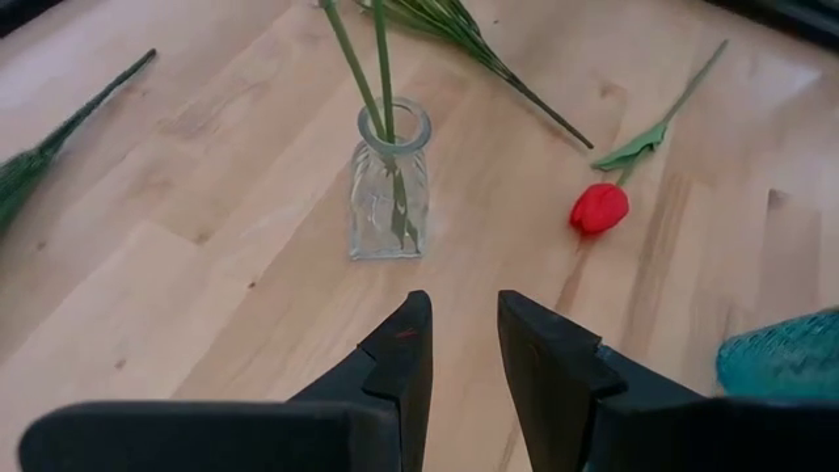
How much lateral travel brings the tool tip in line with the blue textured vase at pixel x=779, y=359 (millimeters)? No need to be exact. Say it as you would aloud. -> Right: two hundred nine millimetres
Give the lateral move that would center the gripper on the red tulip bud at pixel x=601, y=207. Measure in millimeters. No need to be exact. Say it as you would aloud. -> Right: one hundred twenty-one millimetres
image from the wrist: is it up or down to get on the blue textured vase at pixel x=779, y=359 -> Down
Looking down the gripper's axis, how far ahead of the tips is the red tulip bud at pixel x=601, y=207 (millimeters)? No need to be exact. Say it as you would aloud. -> Two hundred eight millimetres
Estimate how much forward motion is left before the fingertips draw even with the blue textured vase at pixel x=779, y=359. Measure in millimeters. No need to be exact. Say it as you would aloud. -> One hundred twenty-three millimetres
